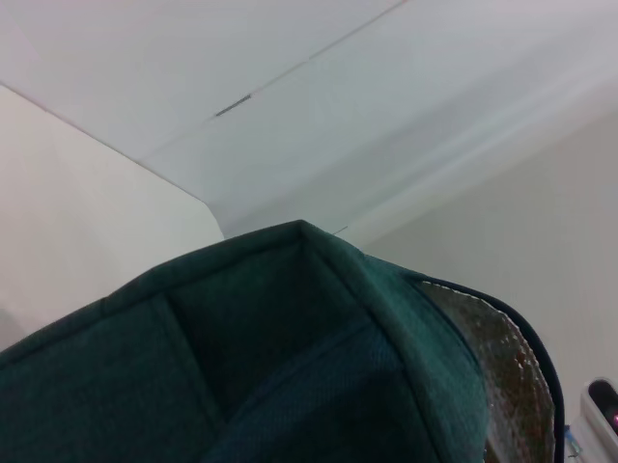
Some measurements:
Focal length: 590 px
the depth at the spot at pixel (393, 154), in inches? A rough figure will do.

The camera is 39 inches from the spot at pixel (393, 154).

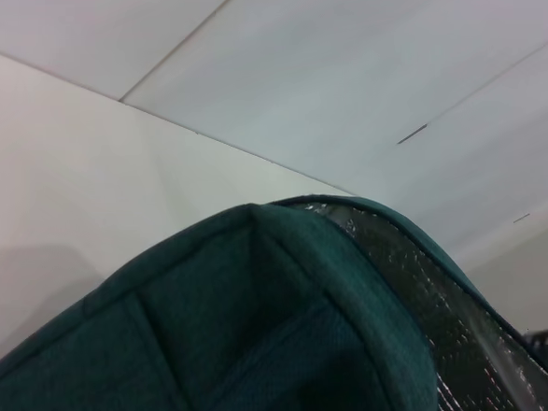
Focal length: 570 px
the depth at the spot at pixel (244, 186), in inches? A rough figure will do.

The camera is 22 inches from the spot at pixel (244, 186).

